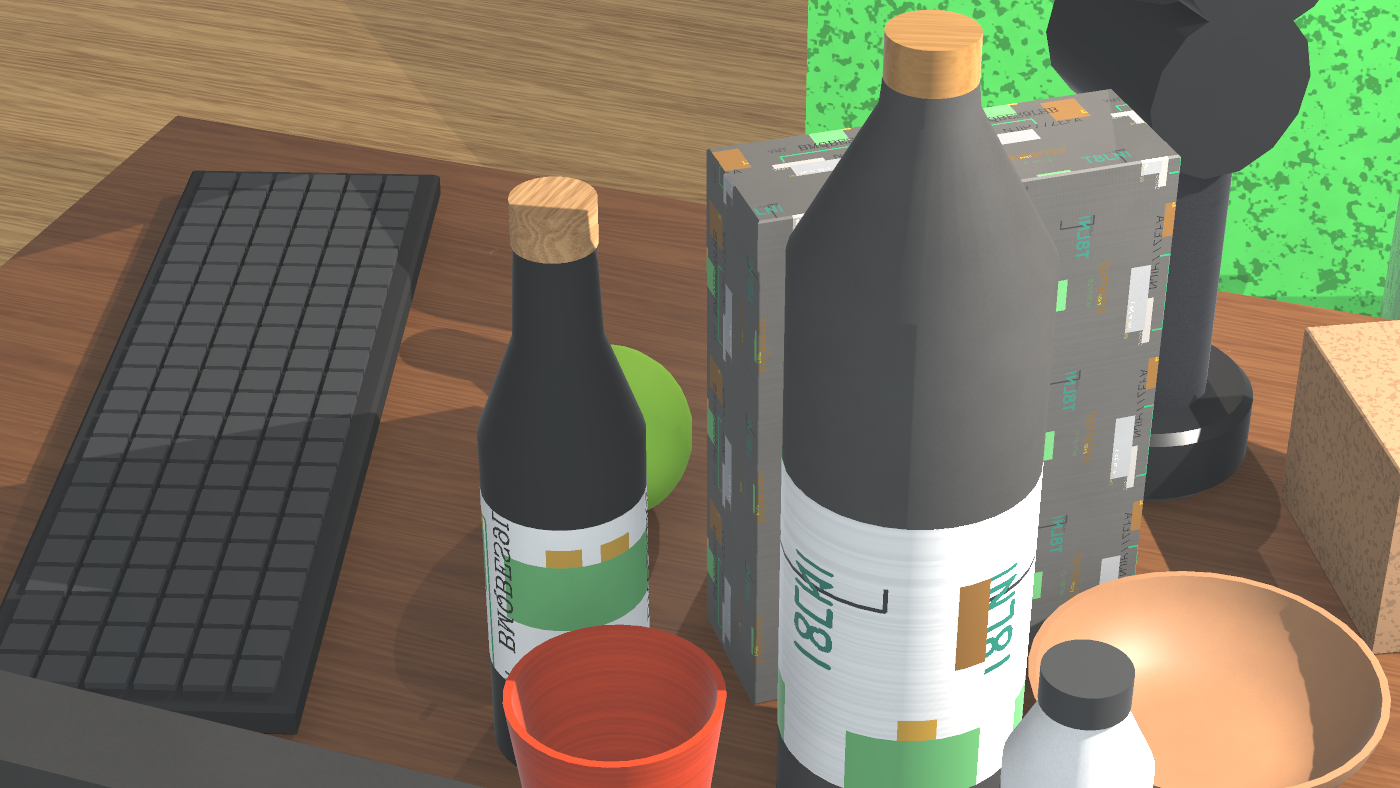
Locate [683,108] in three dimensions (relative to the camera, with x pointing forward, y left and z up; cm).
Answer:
(329.8, 2.1, 36.5)

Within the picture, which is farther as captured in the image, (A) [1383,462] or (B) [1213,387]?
(B) [1213,387]

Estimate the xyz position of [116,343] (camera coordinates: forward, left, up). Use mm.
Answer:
(1206, 272, 24)

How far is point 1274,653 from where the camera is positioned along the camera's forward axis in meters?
1.004

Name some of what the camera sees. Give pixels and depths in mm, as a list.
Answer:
- keyboard (226,450): 1121 mm

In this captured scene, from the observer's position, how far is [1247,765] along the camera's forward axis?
0.966 m

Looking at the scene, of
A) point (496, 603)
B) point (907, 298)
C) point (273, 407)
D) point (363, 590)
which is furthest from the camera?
point (273, 407)

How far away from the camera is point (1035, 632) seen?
1.028 meters

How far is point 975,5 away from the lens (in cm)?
215.9

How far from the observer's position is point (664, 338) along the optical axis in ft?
4.040

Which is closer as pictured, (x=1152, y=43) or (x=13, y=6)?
(x=1152, y=43)

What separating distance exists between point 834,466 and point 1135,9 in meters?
0.289

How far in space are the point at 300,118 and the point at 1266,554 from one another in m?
2.353

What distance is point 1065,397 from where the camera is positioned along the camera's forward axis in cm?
96.9

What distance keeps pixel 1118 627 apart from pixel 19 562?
0.455 m

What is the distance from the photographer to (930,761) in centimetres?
88.9

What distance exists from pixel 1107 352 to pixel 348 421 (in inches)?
14.00

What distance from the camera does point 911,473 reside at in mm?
823
